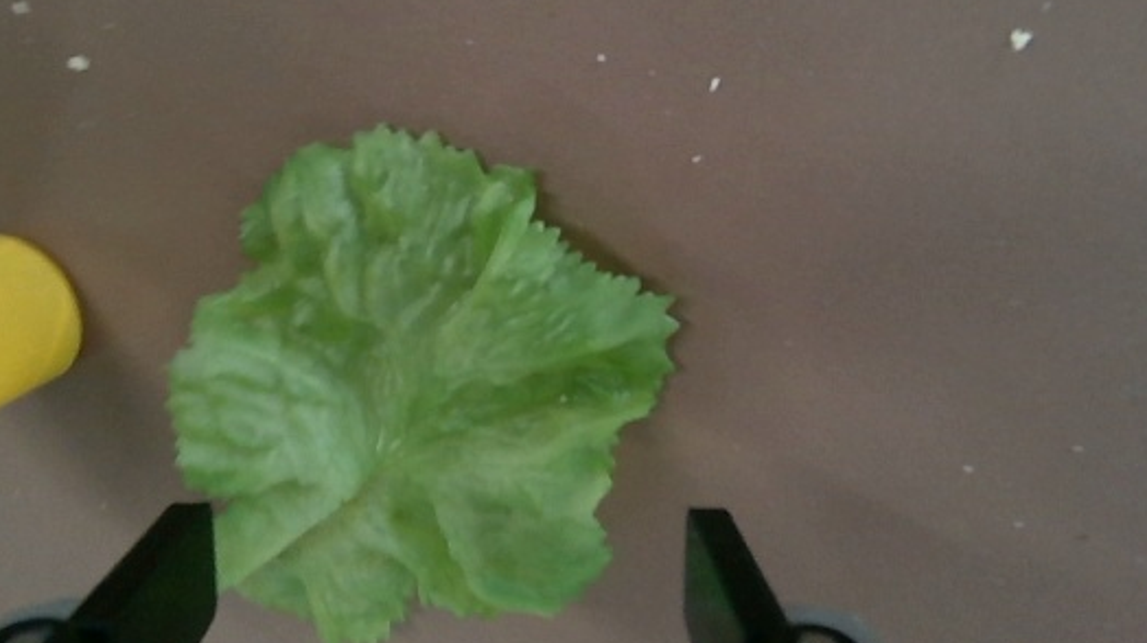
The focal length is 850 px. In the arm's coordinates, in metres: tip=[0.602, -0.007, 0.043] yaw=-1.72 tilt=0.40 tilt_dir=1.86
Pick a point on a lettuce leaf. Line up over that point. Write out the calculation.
Lettuce leaf: pixel (403, 403)
Going straight down, the gripper lands at: (517, 444)
Gap right in the image ≈ -0.028 m
Gap up in the image ≈ 0.006 m
Image right, in the arm's axes = (cos(yaw), sin(yaw)) = (cos(-1.72), sin(-1.72)) = (-0.149, -0.989)
Image up, in the arm's axes = (-sin(yaw), cos(yaw)) = (0.989, -0.149)
Move = gap right × image right + gap up × image up = -0.028 × (-0.149, -0.989) + 0.006 × (0.989, -0.149) = (0.010, 0.027) m
New position = tip + move = (0.602, -0.007) + (0.010, 0.027) = (0.612, 0.020) m
Length of the move = √(0.010² + 0.027²) = 0.029 m
Lined up to begin with (within 0.02 m)? 0.029 ≥ 0.02, so no
